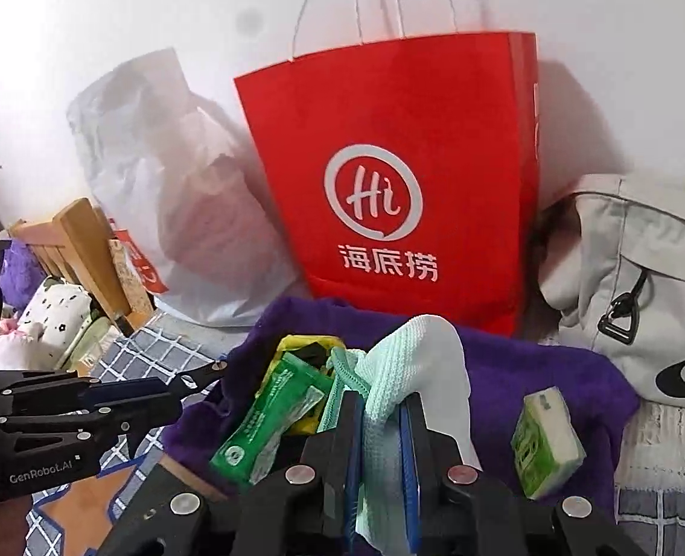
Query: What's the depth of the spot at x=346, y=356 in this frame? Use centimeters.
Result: I'd say 14.4 cm.
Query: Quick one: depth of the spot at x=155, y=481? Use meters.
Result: The depth is 0.226 m.
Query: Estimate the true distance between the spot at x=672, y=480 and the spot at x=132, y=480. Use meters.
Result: roughly 0.489 m
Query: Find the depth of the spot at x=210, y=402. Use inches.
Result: Looks like 12.4 in.
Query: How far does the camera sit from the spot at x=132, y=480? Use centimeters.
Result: That's 29.0 cm.
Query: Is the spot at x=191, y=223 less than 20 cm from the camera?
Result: no
